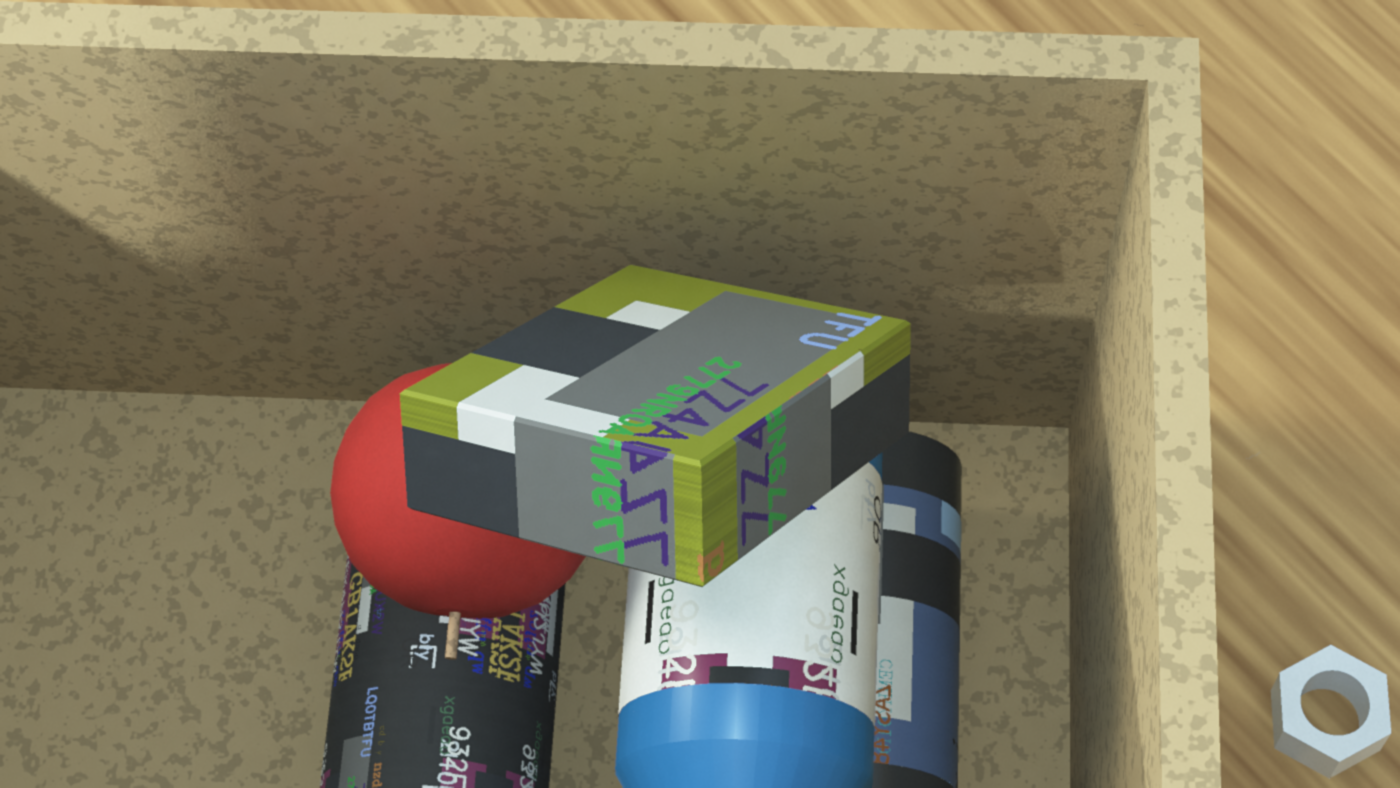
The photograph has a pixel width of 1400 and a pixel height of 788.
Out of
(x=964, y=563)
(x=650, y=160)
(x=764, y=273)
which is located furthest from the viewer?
(x=964, y=563)

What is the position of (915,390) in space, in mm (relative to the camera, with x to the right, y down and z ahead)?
(54, -1, 682)

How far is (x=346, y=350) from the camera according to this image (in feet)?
2.227

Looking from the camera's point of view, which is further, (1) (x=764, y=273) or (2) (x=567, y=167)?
(1) (x=764, y=273)

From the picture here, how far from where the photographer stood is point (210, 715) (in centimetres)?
66.9

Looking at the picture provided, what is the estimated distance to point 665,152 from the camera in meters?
0.582

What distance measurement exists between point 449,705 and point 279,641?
0.265 feet

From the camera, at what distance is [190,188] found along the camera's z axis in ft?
1.995

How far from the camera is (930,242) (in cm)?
61.2

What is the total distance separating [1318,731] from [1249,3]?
0.714 ft

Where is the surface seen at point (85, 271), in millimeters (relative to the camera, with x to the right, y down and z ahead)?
(-147, -29, 648)

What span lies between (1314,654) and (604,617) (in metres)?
0.175

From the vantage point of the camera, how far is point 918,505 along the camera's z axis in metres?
0.642

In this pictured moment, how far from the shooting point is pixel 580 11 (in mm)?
760

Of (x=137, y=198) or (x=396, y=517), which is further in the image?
(x=137, y=198)

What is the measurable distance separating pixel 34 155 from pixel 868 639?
21.3cm

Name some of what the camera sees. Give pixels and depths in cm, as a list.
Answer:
- box [657,421]: 52.0 cm

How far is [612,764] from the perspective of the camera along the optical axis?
2.169 ft
